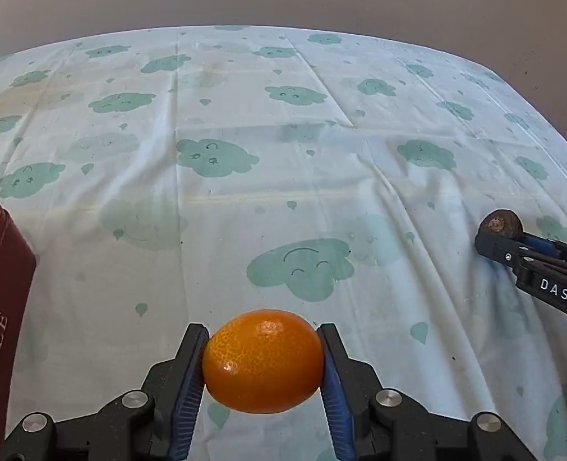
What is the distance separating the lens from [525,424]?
0.514ft

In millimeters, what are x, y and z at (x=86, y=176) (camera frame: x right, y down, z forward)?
(-155, -45, 240)

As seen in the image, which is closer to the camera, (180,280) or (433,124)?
(180,280)

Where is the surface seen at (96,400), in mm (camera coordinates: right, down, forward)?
(-94, 86, 142)

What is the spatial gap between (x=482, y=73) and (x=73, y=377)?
801mm

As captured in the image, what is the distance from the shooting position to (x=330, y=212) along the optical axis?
248mm

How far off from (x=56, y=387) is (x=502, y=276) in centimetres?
31.2

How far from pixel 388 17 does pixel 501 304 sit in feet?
2.61

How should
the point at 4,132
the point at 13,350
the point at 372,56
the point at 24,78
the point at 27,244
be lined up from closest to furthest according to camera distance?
the point at 13,350 → the point at 27,244 → the point at 4,132 → the point at 24,78 → the point at 372,56

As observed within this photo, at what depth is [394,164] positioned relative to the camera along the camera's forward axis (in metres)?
0.30

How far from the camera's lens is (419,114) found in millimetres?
380

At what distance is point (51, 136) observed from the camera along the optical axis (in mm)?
270

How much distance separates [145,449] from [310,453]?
113 millimetres

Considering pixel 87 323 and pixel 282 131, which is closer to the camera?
pixel 87 323

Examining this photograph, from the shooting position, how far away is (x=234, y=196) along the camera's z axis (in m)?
0.25

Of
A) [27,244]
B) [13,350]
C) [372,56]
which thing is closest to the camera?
[13,350]

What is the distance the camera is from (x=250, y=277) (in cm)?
20.4

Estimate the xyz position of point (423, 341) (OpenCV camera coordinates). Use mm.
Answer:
(86, 66, 190)

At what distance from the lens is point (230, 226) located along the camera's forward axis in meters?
0.23

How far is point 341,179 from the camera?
27.5cm

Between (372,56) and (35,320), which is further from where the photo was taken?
(372,56)

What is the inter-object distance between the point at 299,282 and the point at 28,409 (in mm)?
175

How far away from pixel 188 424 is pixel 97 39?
584 mm
